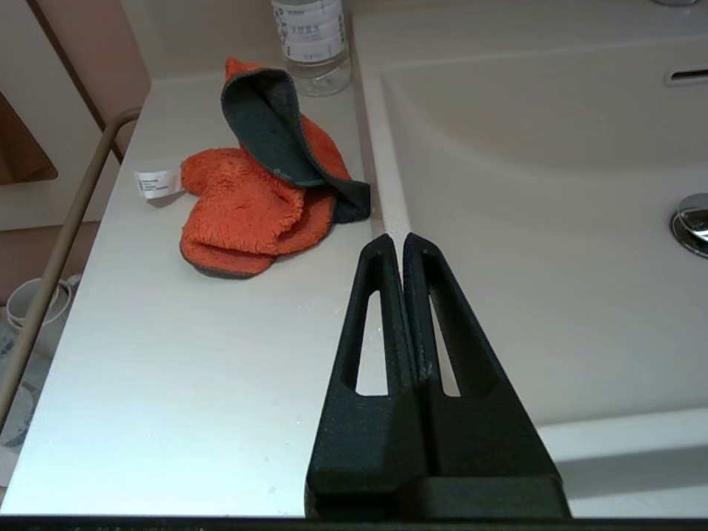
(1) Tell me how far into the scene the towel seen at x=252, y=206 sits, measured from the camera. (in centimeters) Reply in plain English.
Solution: From where the picture was taken, the towel seen at x=252, y=206 is about 33.4 cm away.
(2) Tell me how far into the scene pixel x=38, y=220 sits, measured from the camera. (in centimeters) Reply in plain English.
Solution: In this image, the depth of pixel x=38, y=220 is roughly 74.6 cm.
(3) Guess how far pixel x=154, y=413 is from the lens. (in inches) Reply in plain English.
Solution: In camera coordinates, pixel x=154, y=413 has a depth of 10.9 in.
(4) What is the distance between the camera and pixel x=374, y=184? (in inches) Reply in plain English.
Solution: The estimated depth of pixel x=374, y=184 from the camera is 12.8 in.
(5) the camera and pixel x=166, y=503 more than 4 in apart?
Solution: Yes.
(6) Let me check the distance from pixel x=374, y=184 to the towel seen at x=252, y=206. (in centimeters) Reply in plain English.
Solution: The actual distance between pixel x=374, y=184 and the towel seen at x=252, y=206 is close to 8.6 cm.
